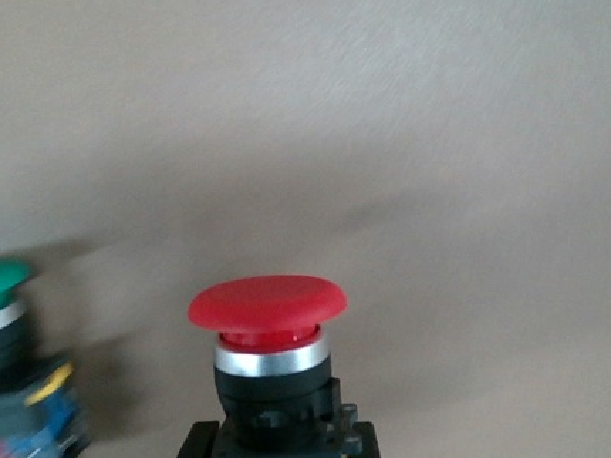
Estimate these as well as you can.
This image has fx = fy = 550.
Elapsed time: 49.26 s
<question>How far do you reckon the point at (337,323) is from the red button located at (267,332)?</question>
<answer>About 7.6 cm</answer>
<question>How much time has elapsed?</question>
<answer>The elapsed time is 49.26 s.</answer>
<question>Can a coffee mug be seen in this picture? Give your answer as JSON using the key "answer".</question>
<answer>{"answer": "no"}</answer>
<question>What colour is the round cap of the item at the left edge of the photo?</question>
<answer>The round cap at the left edge is green.</answer>
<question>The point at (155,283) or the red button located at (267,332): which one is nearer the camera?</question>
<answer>The red button located at (267,332)</answer>
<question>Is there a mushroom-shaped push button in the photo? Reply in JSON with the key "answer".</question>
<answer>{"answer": "yes"}</answer>
